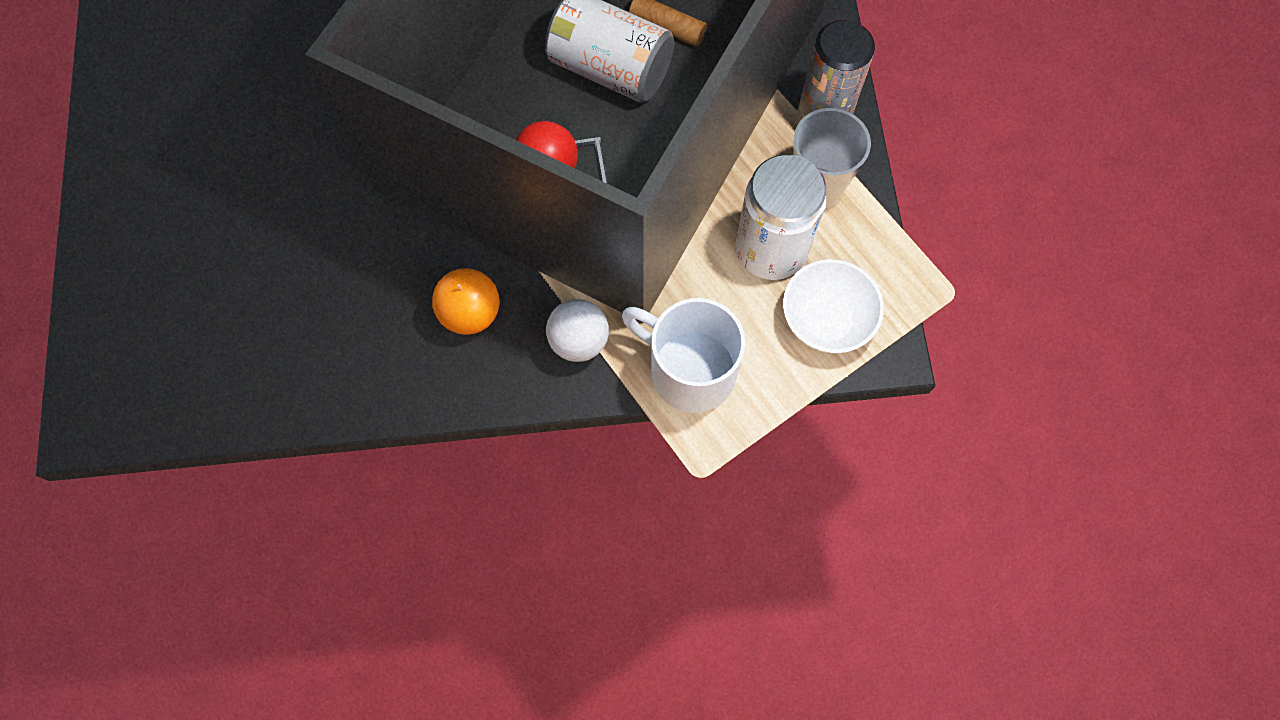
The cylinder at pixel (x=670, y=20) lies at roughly 1041 mm from the camera.
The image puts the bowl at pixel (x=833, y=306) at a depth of 964 mm.
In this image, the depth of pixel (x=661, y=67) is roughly 1014 mm.
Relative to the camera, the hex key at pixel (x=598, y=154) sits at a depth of 1012 mm.
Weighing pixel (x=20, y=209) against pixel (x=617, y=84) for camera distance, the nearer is pixel (x=617, y=84).
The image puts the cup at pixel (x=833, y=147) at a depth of 978 mm.
